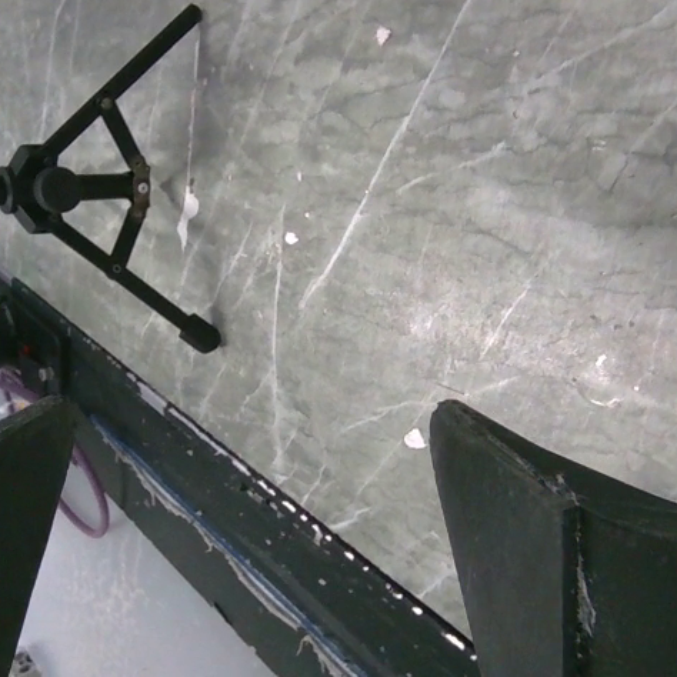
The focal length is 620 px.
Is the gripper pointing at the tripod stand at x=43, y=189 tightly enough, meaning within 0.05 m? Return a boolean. False
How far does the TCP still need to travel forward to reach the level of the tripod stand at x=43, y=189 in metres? 0.154 m
